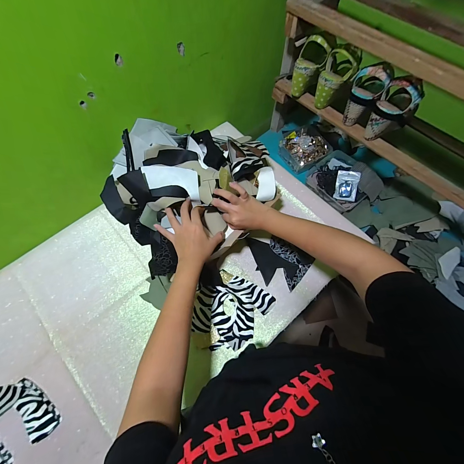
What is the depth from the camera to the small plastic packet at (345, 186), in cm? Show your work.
Opposite edges: (350, 170), (344, 201)
Actual size across the line of sight: about 10.6 cm
Size in the image = sqrt((350 - 344)^2 + (201 - 170)^2) = 32 px
Focal length: about 220 px
Distance = focal length * actual size / size in the image = 220 * 10.6 / 32 = 72.9 cm
